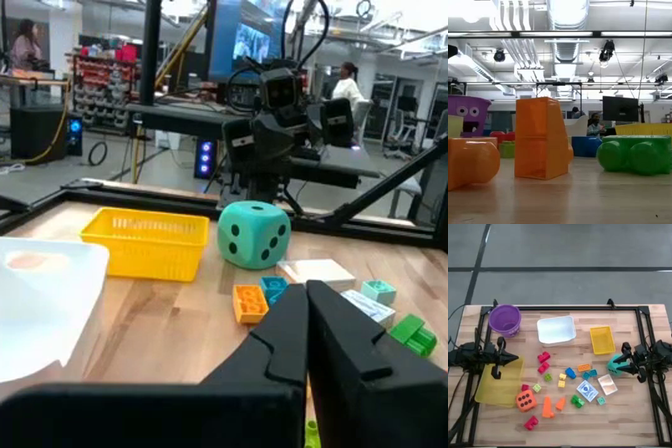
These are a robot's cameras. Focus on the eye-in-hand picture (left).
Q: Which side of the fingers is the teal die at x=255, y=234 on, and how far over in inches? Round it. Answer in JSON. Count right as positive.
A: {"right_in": -1}
